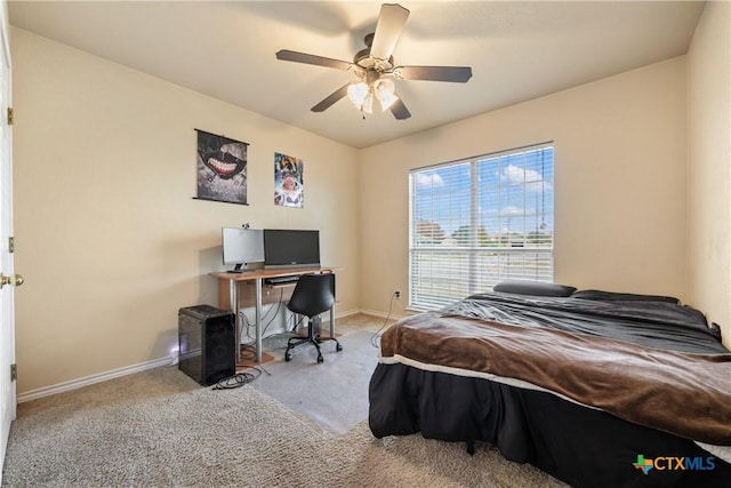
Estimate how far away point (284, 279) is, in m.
3.173
